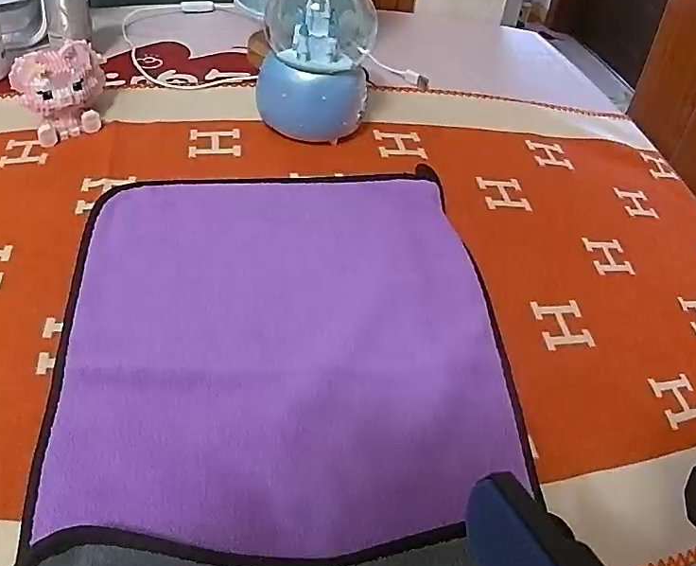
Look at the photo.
is the surface at <623, 489> behind the surface at <173, 231> depth-wise Answer: no
Give the depth of the surface at <370, 514> relative to the camera. No need to be exact. Reply in plain English. Answer: 298 mm from the camera.
From where this photo was taken, how far away is the surface at <269, 239>? No need to be exact. Reply in plain English. Answer: The depth is 423 mm.
